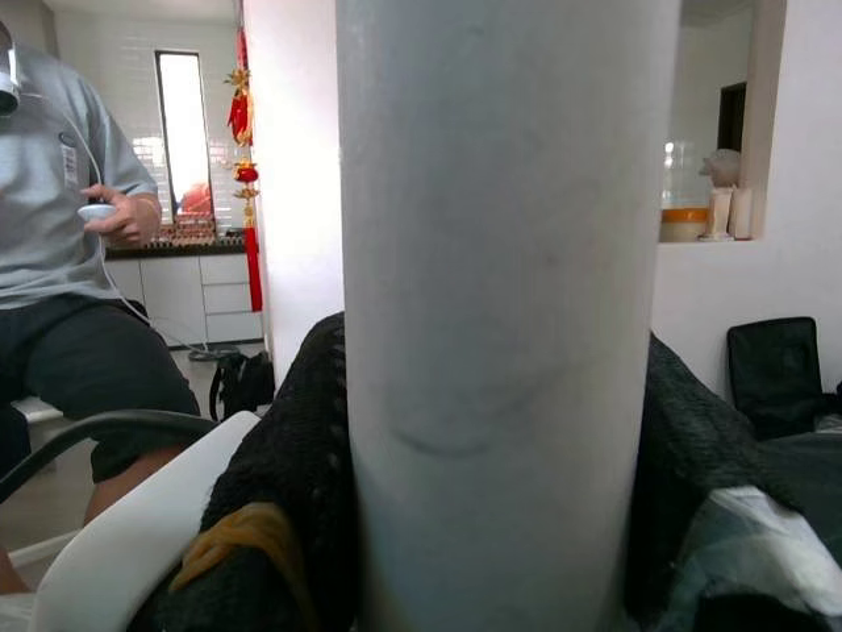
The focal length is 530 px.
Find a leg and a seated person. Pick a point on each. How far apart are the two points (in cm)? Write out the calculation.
Leg: pixel (508, 317), depth ≈ 5.2 cm
Seated person: pixel (71, 263), depth ≈ 99.5 cm
Offset in the image plane ≈ 68.7 cm
Depth offset = 99.5 - 5.2 = 94.3 cm
Distance = √(offset in the image plane² + depth offset²) = √(68.7² + 94.3²) = 116.7 cm
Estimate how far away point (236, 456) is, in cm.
6.3
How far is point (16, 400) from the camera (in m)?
0.89
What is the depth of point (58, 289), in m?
0.95
